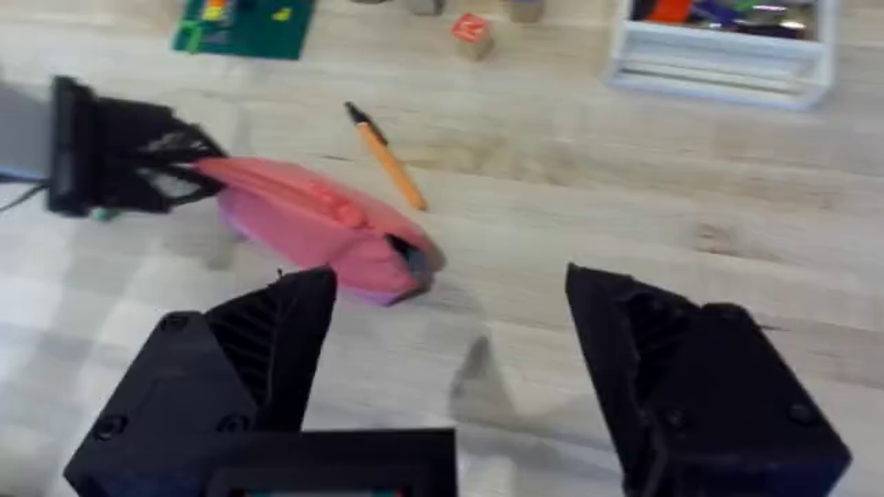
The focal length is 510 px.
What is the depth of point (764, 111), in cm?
47.3
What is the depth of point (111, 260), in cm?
52.2
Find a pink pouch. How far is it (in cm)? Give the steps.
Position in the image: (323, 225)
Endpoints: (197, 166), (430, 276)
Span in the image = √((430 - 197)² + (276 - 166)²) = 258 px
Physical span ≈ 22.3 cm
Distance from the camera = focal length × physical span / span in the image = 510 × 22.3 / 258 = 44.1 cm
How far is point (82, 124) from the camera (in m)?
0.373
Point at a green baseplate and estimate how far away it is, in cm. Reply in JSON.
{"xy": [265, 33], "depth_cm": 57.5}
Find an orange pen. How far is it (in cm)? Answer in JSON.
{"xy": [369, 131], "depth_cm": 51.2}
